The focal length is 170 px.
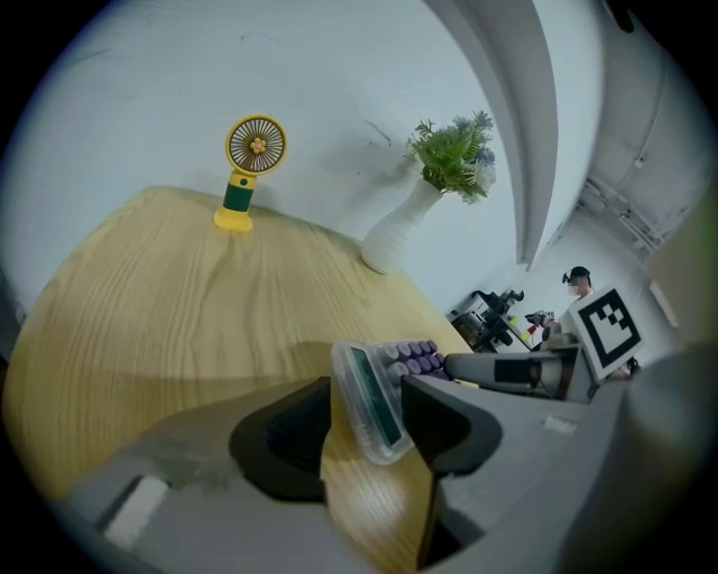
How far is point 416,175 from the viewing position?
0.380 m

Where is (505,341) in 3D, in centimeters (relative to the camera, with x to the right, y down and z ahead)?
(189.2, 69.1, 181.1)

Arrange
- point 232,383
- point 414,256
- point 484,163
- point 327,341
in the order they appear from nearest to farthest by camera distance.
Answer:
point 232,383 → point 327,341 → point 484,163 → point 414,256

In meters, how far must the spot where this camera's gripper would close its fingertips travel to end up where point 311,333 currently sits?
0.066

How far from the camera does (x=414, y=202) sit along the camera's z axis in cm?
28.5

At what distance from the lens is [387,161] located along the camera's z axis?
331 mm

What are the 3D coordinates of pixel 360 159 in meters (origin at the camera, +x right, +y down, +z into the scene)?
(-0.005, -0.275, 0.305)

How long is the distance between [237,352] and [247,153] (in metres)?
0.219

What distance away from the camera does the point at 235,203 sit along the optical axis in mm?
179

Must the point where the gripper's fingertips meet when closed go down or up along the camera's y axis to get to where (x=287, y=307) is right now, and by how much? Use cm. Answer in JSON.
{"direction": "up", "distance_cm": 3.6}

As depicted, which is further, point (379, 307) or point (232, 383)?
point (379, 307)

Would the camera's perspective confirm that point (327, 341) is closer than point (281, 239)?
Yes

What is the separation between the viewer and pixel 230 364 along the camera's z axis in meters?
0.086

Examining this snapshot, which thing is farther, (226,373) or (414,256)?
(414,256)

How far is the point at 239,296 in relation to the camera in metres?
0.127

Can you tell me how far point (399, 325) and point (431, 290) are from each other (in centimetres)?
80.7

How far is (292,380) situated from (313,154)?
1.173 ft

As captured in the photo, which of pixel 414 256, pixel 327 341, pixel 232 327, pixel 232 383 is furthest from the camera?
pixel 414 256

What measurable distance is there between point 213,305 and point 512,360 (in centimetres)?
23.6

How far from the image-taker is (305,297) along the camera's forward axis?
17.6 centimetres

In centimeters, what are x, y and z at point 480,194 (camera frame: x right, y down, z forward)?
(19.6, -15.9, 22.7)

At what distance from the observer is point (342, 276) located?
0.256m

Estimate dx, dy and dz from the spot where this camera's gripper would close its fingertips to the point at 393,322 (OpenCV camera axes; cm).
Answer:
(3.5, -0.6, 12.8)

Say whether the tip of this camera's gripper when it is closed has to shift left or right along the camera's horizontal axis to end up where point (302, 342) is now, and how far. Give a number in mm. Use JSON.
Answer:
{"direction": "left", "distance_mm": 58}

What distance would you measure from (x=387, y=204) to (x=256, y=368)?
44.1 centimetres

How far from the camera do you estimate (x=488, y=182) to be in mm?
185

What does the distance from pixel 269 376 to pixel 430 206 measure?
1.121ft
